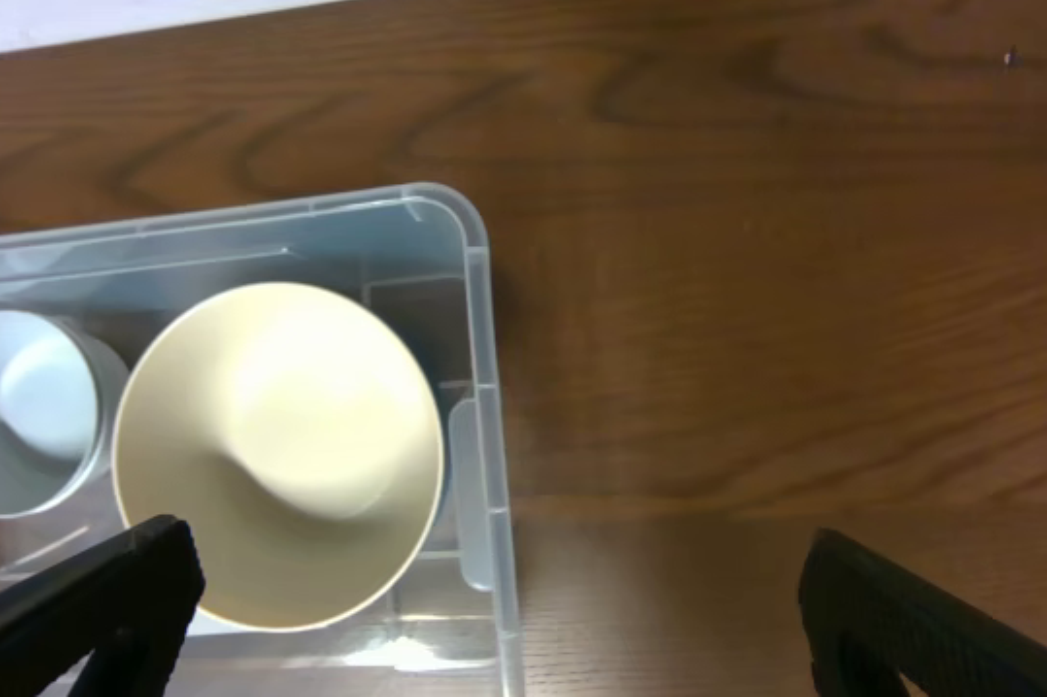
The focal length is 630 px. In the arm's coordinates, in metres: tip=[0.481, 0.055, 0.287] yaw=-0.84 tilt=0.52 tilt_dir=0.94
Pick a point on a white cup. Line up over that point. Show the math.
White cup: pixel (18, 385)
Where the gripper would land: (549, 441)
Error right in the picture ≈ -0.343 m
Error up in the picture ≈ 0.032 m
Picture right, in the arm's axes = (cos(yaw), sin(yaw)) = (cos(-0.84), sin(-0.84)) = (0.667, -0.745)
Picture up, in the arm's axes = (-sin(yaw), cos(yaw)) = (0.745, 0.667)
Move = error right * picture right + error up * picture up = -0.343 * (0.667, -0.745) + 0.032 * (0.745, 0.667) = (-0.205, 0.277) m
Goal = tip + move = (0.481, 0.055) + (-0.205, 0.277) = (0.276, 0.332) m
Length of the move = sqrt((-0.205)^2 + 0.277^2) = 0.345 m
Lined up before moving (within 0.02 m)? 0.345 >= 0.02, so no
